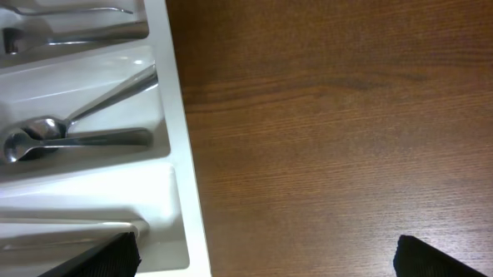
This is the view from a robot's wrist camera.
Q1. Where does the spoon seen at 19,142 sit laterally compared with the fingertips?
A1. left 0.27 metres

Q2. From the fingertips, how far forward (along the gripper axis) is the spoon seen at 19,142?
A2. 0.20 metres

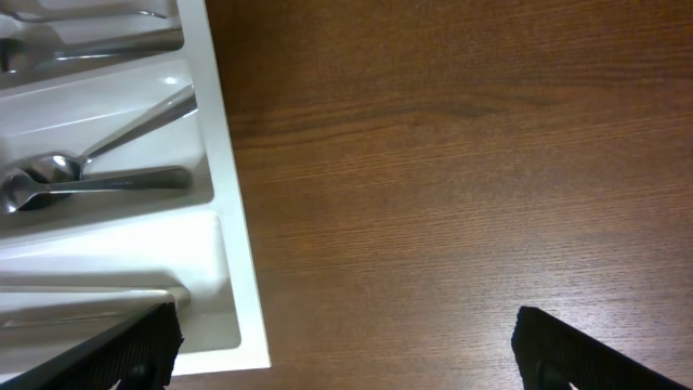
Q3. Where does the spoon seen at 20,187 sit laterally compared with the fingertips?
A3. left 0.27 metres

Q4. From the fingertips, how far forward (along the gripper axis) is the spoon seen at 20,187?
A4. 0.20 metres

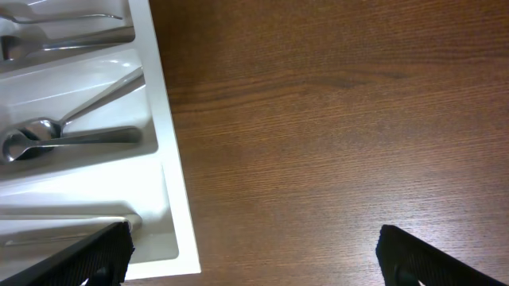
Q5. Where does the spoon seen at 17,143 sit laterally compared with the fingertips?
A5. left 0.28 metres

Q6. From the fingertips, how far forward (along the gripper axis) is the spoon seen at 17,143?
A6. 0.20 metres

